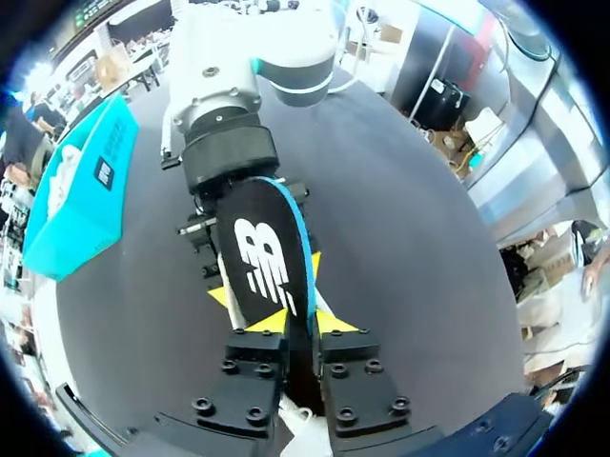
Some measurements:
Comparing the black blue-edged foam insole @ (x=265, y=262) and the spot at pixel (x=323, y=267), the more distant object is the spot at pixel (x=323, y=267).
Out of the spot at pixel (x=381, y=141) and the spot at pixel (x=361, y=259), closest to the camera is the spot at pixel (x=361, y=259).
As far as I can tell, the spot at pixel (x=282, y=80) is 0.203 metres from the camera.
From the camera's viewpoint, the farther of the spot at pixel (x=240, y=103) and the spot at pixel (x=349, y=240) is the spot at pixel (x=349, y=240).
In the real scene, the spot at pixel (x=381, y=141) and the black blue-edged foam insole @ (x=265, y=262) are separated by 0.345 metres, point to point.
The camera sees the spot at pixel (x=268, y=68) at a depth of 0.180 metres.
The vector from the spot at pixel (x=240, y=103) to the spot at pixel (x=361, y=259) has a length of 0.226 metres.
